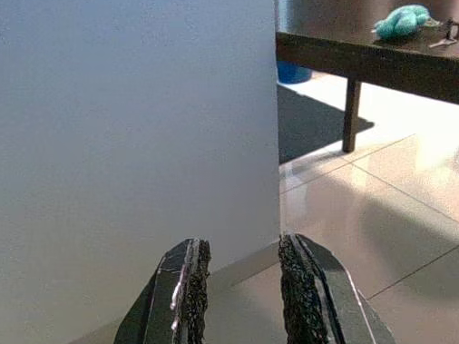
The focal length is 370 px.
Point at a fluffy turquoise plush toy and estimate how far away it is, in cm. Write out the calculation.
Pixel: (405, 20)
Endpoints: (378, 34), (427, 9)
Size in the image = sqrt((427 - 378)^2 + (34 - 9)^2) = 55 px
Physical size ≈ 9.7 cm
Depth = focal length * physical size / size in the image = 370 * 9.7 / 55 = 65.3 cm
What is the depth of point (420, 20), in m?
0.638
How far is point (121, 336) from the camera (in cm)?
7.4
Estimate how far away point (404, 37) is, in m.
0.651
